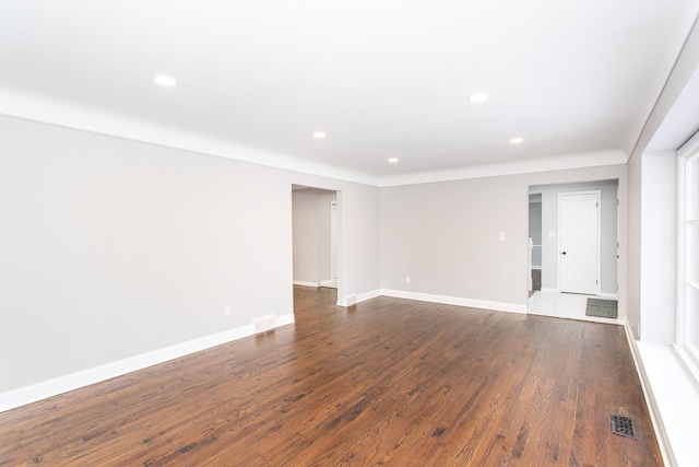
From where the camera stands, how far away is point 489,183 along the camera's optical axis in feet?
18.7

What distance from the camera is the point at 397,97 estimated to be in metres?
2.72

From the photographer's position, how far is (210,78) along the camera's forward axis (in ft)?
7.75

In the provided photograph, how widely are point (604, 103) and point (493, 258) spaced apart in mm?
3233

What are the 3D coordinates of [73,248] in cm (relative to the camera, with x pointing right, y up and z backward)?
(-237, -13, -296)

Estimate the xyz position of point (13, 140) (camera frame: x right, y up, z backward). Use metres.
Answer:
(-2.59, 0.72, -2.66)

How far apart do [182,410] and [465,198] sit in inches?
199

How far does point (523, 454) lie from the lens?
80.5 inches

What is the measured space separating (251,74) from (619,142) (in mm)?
4369

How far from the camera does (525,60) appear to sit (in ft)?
6.95

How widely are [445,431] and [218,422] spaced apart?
156 cm

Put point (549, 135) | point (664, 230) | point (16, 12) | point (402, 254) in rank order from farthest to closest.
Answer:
point (402, 254)
point (549, 135)
point (664, 230)
point (16, 12)

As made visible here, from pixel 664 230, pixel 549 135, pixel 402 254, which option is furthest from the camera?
pixel 402 254

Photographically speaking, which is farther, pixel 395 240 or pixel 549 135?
pixel 395 240

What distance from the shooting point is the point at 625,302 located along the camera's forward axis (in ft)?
15.5

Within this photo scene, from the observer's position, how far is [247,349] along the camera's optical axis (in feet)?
12.8

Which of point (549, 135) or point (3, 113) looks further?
point (549, 135)

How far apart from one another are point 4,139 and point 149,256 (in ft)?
4.60

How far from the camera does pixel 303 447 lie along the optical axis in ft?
6.97

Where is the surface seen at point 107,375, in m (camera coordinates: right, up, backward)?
(-2.21, -1.30, -3.15)

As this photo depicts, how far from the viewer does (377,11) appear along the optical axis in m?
1.64

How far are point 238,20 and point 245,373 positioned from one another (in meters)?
2.87

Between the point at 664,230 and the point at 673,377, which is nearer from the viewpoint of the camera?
the point at 673,377
